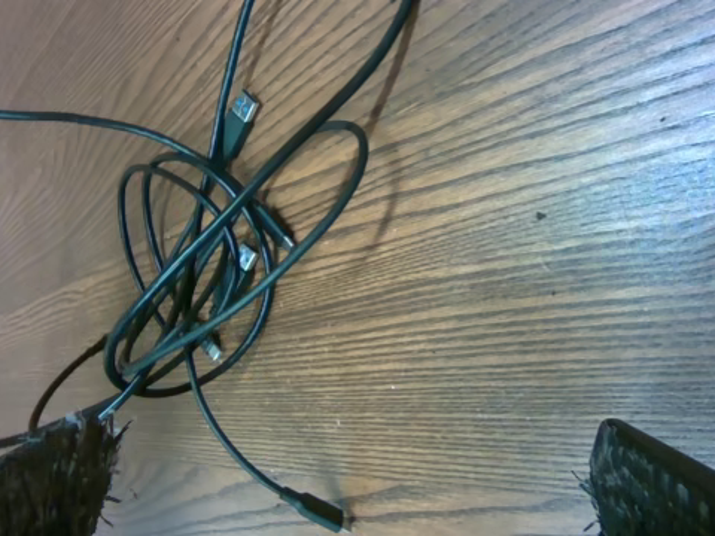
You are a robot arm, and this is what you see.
Prompt: Tell me the distance from the viewpoint to the trailing plug at <319, 514>. (Unit: cm) Roughly is fine. Use a full sentence.
Response: The distance between the camera and the trailing plug at <319, 514> comes out to 25 cm.

Prompt: Tell me the distance from the viewpoint to the point at <551, 204>. (Unit: cm) Roughly is fine. Use a full sentence.
Response: The distance between the camera and the point at <551, 204> comes out to 17 cm.

Prompt: Tell me the distance from the viewpoint to the point at <565, 355>. (Unit: cm) Roughly is fine. Use a full sentence.
Response: The distance between the camera and the point at <565, 355> comes out to 17 cm.

Prompt: Tell me the distance from the viewpoint to the point at <279, 195>. (Unit: cm) Roughly is fine. Use a full sentence.
Response: The distance between the camera and the point at <279, 195> comes out to 26 cm.

Prompt: Tell me the distance from the viewpoint to the point at <373, 160>. (Unit: cm) Roughly is fine. Use a full sentence.
Response: The distance between the camera and the point at <373, 160> comes out to 22 cm.

Prompt: Tell me the distance from the viewpoint to the point at <364, 480>. (Unit: cm) Roughly is fine. Use a full sentence.
Response: The distance between the camera and the point at <364, 480> comes out to 24 cm.

